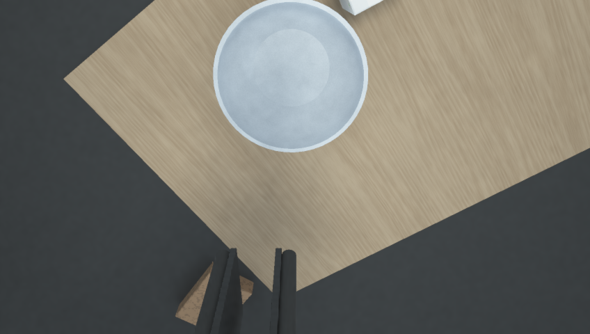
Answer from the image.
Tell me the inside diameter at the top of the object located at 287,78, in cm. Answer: roughly 10.6 centimetres
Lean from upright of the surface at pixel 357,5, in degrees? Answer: roughly 89 degrees
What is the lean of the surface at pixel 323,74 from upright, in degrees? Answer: roughly 90 degrees
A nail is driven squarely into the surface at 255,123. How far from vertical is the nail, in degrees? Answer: roughly 68 degrees
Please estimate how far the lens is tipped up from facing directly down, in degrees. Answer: roughly 28 degrees
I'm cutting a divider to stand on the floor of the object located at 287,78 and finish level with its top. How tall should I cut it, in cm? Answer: roughly 4.3 centimetres
